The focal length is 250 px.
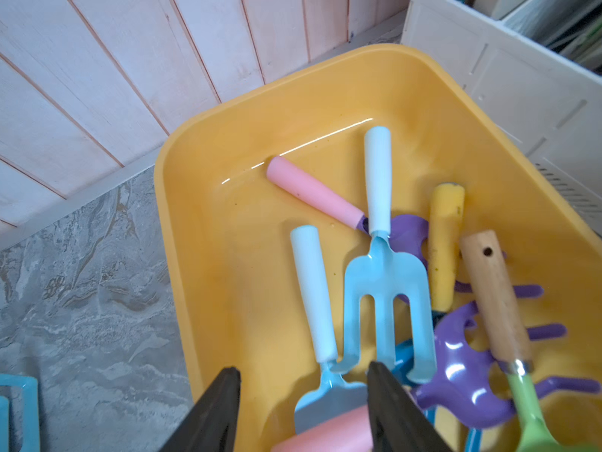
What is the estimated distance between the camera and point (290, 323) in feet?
0.670

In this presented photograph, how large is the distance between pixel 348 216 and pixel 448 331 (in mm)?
107

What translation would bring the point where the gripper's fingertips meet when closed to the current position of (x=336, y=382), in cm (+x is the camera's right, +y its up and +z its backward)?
(2.5, -5.3, -8.5)

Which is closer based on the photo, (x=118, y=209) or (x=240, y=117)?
(x=240, y=117)

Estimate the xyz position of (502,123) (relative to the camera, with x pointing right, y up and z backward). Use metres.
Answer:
(0.175, 0.083, -0.219)

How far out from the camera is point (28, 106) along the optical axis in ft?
0.771

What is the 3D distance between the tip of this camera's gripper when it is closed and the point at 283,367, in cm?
11.1

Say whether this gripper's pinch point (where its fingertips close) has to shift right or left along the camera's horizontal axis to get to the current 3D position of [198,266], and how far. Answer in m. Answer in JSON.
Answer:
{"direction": "left", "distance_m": 0.079}

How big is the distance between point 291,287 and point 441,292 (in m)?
0.117

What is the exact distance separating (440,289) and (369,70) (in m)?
0.179

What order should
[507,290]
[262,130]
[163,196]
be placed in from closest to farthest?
[507,290] → [163,196] → [262,130]

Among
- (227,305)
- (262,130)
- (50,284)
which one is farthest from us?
(50,284)

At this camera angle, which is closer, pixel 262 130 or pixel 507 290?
pixel 507 290

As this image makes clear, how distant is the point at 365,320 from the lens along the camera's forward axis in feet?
0.637

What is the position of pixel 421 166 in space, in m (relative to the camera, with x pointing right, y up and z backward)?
(0.112, 0.052, -0.236)

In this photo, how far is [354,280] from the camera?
0.193 metres

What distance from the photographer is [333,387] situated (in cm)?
17.9

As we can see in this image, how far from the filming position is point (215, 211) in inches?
9.51

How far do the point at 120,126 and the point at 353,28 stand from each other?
12.58 inches

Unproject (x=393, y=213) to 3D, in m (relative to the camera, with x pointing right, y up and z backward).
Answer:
(0.085, 0.011, -0.231)

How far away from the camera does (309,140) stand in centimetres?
25.9

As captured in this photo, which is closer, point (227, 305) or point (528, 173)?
point (528, 173)

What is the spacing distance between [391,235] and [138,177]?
0.920 ft

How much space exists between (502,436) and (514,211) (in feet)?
0.463

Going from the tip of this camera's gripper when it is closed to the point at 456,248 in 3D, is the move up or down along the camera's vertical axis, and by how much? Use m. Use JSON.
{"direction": "up", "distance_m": 0.036}

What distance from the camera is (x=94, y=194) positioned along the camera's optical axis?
307 millimetres

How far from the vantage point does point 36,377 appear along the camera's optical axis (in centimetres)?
21.9
